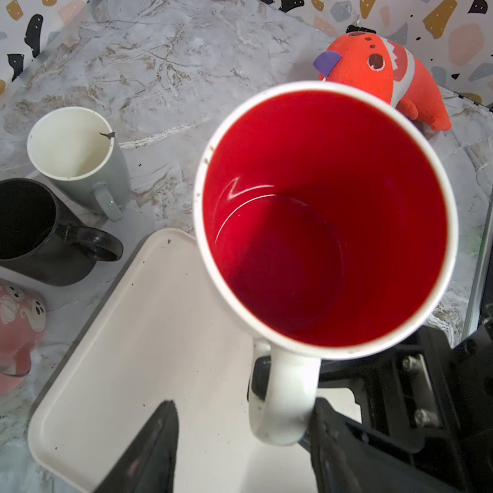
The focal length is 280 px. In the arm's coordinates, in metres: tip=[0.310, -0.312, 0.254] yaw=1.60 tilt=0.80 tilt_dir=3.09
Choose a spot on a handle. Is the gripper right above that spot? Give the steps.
Handle: at (284, 393)
Going straight down, the gripper lands at: (226, 379)
Gap right in the picture ~ 0.012 m
Gap up in the picture ~ 0.009 m (as if seen from straight overhead; perspective puts the point's pixel below the landing spot)
Picture right, in the arm's axes = (cos(yaw), sin(yaw)) = (cos(1.60), sin(1.60)) = (-0.029, 1.000)
Picture up, in the arm's axes = (-sin(yaw), cos(yaw)) = (-1.000, -0.029)
Move = gap right * picture right + gap up * picture up = 0.012 * (-0.029, 1.000) + 0.009 * (-1.000, -0.029) = (-0.009, 0.012) m
Target = tip + move = (0.310, -0.312) + (-0.009, 0.012) = (0.301, -0.300) m
Distance to move = sqrt((-0.009)**2 + 0.012**2) = 0.015 m
Lined up (within 0.02 m)? 0.015 < 0.02, so yes
